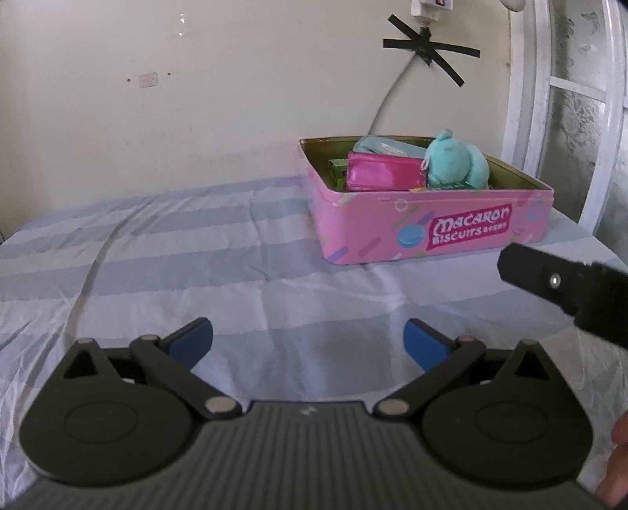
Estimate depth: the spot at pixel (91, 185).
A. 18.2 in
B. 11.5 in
A. 18.2 in
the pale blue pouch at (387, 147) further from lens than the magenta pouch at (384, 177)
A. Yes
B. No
A. Yes
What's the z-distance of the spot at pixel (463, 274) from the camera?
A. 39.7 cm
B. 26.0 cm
B. 26.0 cm
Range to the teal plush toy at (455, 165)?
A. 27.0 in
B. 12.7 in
B. 12.7 in
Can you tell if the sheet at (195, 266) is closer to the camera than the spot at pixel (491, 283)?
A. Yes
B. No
B. No
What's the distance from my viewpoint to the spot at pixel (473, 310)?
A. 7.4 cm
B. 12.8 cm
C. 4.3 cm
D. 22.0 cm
D. 22.0 cm
